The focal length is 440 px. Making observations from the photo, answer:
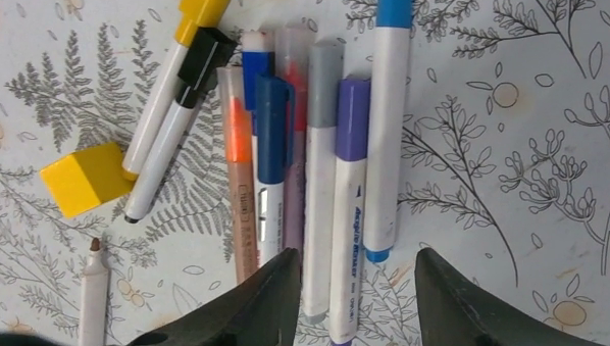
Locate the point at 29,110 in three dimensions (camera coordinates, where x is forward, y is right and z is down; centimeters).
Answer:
(24.1, -13.7, -3.1)

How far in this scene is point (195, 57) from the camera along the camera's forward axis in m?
0.18

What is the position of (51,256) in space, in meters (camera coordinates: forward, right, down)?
(0.267, -0.144, 0.048)

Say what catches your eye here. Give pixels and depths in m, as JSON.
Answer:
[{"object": "yellow cube", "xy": [87, 178], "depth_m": 0.205}, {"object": "purple-capped marker", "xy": [349, 206], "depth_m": 0.182}, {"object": "grey-capped marker", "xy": [320, 188], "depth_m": 0.183}]

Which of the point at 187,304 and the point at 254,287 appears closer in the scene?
the point at 254,287

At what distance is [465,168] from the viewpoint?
167 millimetres

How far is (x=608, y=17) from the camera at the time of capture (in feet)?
0.45

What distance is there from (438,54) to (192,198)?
0.13 meters

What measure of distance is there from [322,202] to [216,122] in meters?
0.06

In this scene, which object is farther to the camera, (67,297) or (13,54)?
(67,297)

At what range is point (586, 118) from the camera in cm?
14.7

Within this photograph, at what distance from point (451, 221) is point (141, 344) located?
0.13 metres

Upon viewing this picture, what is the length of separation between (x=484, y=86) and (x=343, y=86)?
52mm

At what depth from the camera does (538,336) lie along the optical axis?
0.07 m

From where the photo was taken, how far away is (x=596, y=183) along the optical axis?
0.15 meters

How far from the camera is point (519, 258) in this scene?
6.63 inches

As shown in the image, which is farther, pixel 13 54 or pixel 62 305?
pixel 62 305

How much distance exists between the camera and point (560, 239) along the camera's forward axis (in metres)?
0.16
